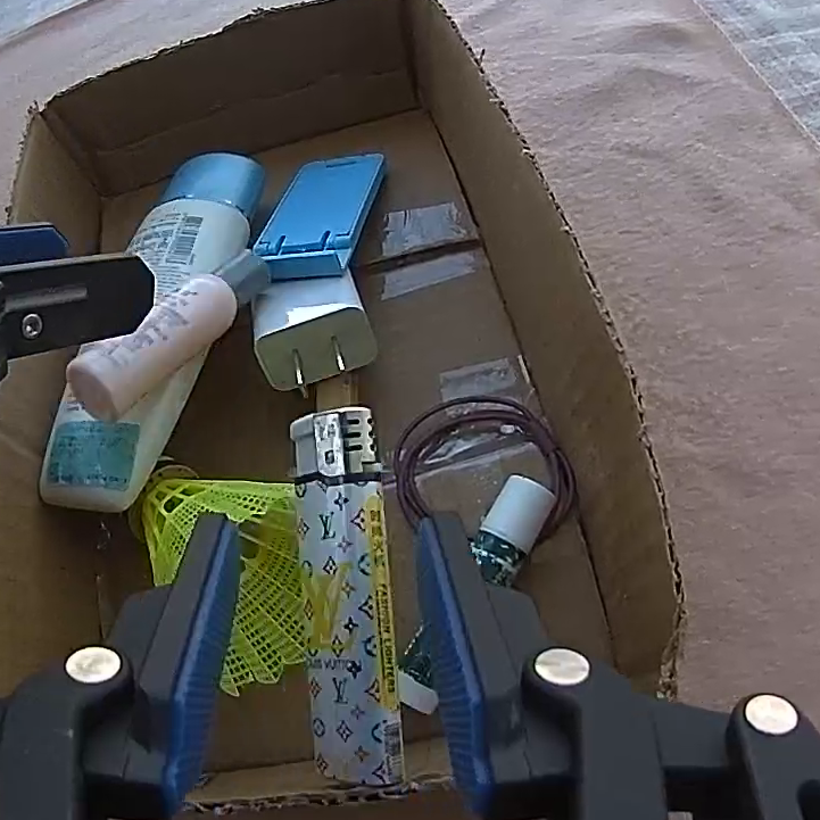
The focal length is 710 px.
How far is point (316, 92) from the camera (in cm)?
27.9
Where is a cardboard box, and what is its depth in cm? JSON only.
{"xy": [470, 270], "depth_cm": 24.6}
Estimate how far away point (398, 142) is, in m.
0.281
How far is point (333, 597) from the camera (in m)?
0.114
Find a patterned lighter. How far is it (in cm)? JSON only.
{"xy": [350, 496], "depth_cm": 11.7}
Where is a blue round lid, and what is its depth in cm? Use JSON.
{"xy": [205, 177], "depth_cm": 25.0}
